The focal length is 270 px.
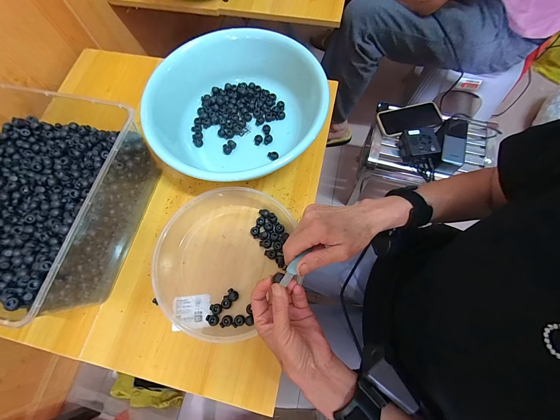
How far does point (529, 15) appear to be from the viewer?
0.625 m

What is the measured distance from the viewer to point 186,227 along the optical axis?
0.464m

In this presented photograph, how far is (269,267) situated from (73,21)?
0.722 metres

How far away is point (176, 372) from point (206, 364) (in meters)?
0.044

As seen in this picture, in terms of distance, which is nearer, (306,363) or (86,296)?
(306,363)

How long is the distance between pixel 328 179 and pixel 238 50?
2.013 feet

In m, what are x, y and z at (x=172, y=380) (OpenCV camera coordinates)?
(-0.152, 0.242, 0.382)

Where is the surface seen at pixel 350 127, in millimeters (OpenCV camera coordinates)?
(277, -326, 1069)

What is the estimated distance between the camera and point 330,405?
27.8 centimetres

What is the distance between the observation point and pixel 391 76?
1.163 meters

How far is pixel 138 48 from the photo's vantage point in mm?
814

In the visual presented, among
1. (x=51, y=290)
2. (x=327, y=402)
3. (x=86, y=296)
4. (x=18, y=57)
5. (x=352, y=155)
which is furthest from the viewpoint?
(x=352, y=155)

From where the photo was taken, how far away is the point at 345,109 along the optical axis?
2.939 feet

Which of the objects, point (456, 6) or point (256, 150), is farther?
point (456, 6)

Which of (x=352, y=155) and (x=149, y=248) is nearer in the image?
(x=149, y=248)

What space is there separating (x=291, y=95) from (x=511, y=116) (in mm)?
1157

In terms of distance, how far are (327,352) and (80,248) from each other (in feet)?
1.104

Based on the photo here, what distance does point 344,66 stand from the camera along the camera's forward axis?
2.444 ft

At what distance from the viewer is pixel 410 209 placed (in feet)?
1.084

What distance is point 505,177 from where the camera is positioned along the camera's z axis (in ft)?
1.056

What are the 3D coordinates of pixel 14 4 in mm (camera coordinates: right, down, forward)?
(-499, -386, 508)

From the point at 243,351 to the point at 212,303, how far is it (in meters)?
0.084

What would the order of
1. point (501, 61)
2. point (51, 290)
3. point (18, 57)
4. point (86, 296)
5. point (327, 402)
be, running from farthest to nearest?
point (501, 61) > point (18, 57) > point (86, 296) > point (51, 290) > point (327, 402)
